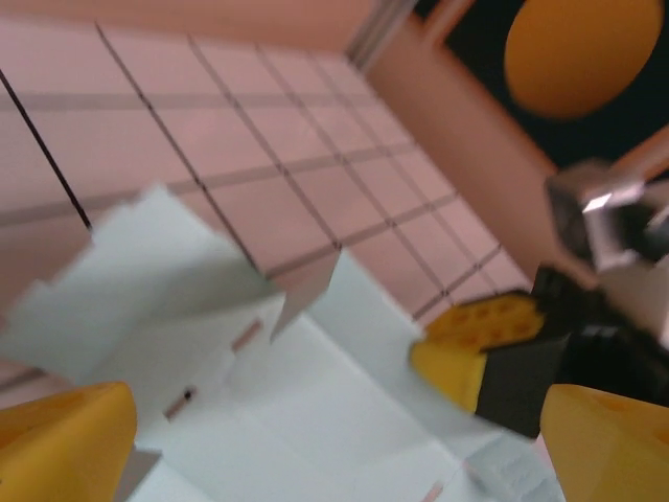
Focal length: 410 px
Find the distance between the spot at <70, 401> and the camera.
Depth: 8.0 centimeters.
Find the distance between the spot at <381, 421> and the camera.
Depth: 22.2 centimeters.
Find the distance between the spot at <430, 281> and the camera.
Depth: 46.1 centimeters.
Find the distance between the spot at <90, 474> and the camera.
Depth: 7.9 centimeters.
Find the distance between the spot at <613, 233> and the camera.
Depth: 16.9 centimeters.
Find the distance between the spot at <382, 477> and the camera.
Depth: 22.3 centimeters.
